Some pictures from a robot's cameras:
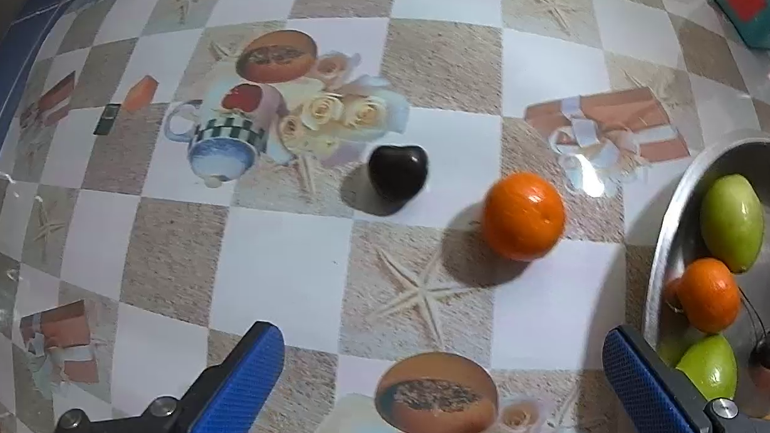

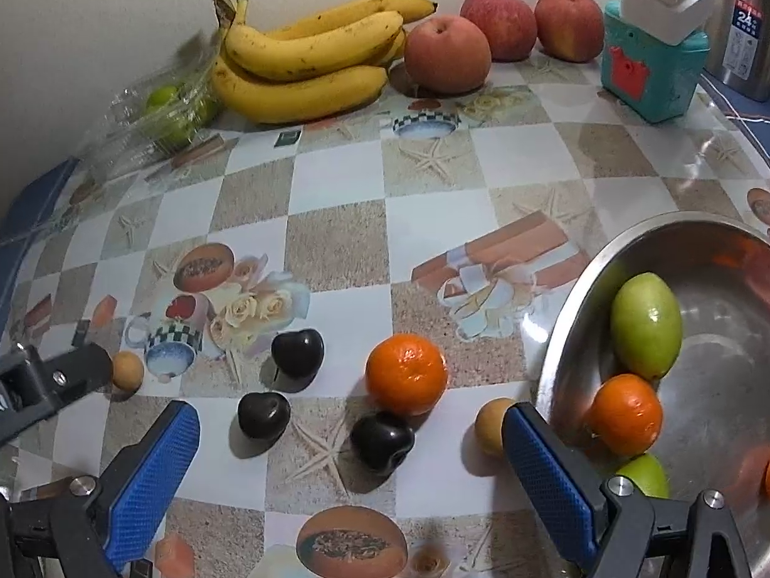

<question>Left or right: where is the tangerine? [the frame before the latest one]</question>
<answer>right</answer>
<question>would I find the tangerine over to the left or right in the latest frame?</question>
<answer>right</answer>
